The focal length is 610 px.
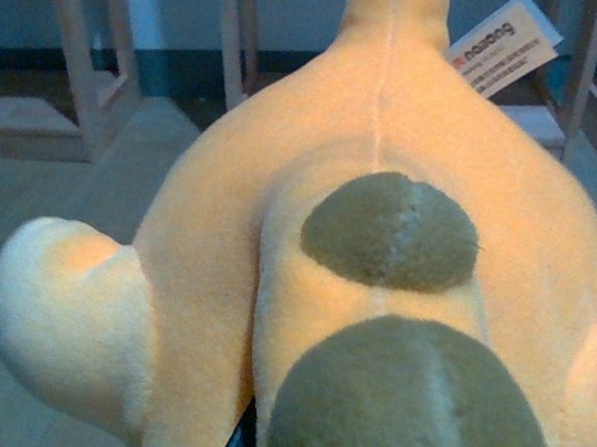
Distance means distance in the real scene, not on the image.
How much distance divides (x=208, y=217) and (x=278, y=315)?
0.170ft

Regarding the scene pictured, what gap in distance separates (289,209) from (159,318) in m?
0.05

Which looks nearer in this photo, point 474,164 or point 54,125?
point 474,164

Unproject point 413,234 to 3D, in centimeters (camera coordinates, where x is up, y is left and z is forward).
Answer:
(-0.1, -1.3, 7.1)

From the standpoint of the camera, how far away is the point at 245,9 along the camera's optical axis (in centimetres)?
131.5

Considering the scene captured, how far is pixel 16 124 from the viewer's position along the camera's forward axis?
48.24 inches

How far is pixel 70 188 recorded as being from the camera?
1.11 metres

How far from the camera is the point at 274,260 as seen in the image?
0.08 meters

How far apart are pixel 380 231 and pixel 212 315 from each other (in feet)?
0.18

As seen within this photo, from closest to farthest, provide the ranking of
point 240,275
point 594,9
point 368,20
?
point 240,275 < point 368,20 < point 594,9

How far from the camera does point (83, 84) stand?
116.8cm

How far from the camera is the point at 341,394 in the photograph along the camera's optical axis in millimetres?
63

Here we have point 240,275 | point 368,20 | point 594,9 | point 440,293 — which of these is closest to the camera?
point 440,293

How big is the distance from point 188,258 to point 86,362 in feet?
0.11

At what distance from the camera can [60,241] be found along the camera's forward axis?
0.15 metres

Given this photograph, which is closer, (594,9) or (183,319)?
(183,319)

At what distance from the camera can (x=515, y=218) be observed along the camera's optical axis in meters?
0.13

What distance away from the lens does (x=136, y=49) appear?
140.8 cm

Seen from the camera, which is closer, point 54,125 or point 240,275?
point 240,275

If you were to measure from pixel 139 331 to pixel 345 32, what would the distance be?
97mm

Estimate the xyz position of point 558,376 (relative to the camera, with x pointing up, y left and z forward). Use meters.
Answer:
(-0.029, -0.050, 0.119)

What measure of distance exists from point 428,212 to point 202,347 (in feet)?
0.20

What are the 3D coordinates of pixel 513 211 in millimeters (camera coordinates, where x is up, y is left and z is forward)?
(3, -46, 129)
